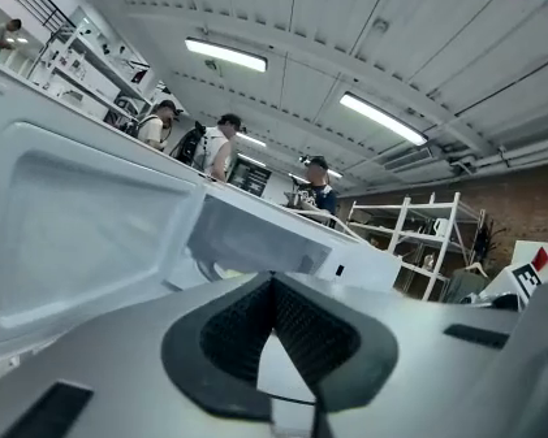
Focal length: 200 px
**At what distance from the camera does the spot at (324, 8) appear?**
110cm.

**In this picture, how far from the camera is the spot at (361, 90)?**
202cm.

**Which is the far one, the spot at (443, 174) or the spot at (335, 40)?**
The spot at (443, 174).

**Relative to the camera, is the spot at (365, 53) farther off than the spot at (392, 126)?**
No.

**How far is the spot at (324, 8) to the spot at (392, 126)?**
155cm.

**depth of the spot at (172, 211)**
32cm.

